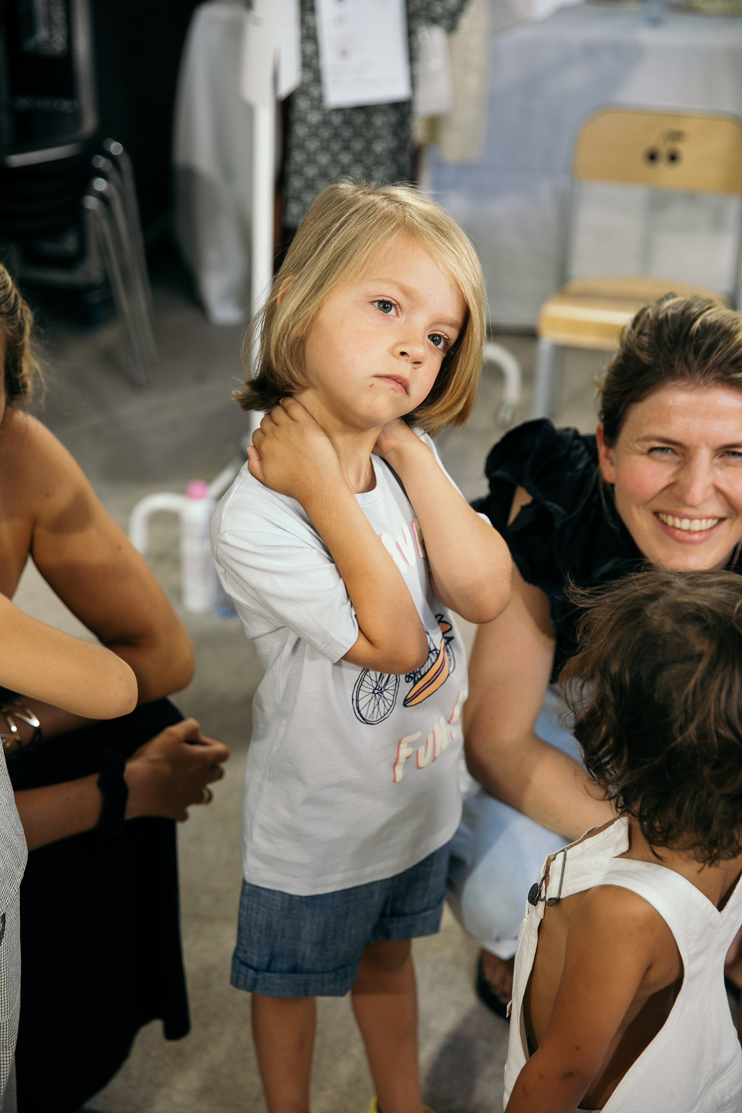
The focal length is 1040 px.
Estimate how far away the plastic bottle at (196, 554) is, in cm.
238.1
